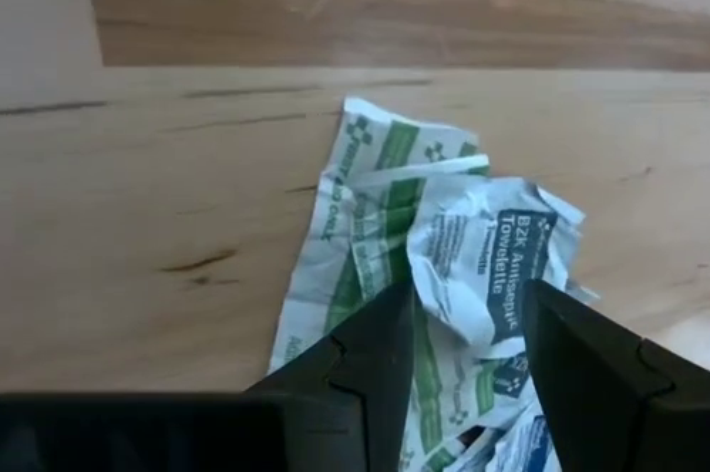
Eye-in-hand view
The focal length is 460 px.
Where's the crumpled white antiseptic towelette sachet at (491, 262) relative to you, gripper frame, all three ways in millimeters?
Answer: Right by 7 millimeters, then up by 5 millimeters, then forward by 11 millimeters
